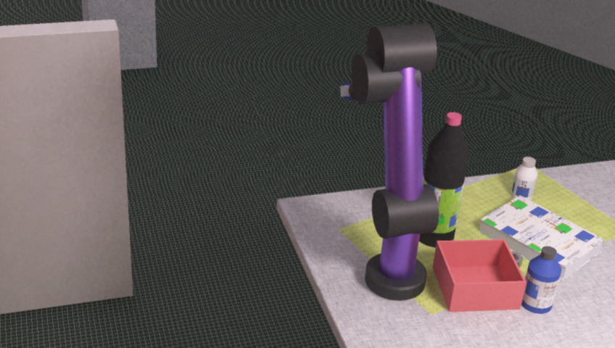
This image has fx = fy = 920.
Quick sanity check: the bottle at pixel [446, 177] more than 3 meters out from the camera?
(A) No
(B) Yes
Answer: (A) No
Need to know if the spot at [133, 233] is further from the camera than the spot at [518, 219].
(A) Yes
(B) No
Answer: (A) Yes
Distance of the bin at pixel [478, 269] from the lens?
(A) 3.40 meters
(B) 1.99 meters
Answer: (B) 1.99 meters
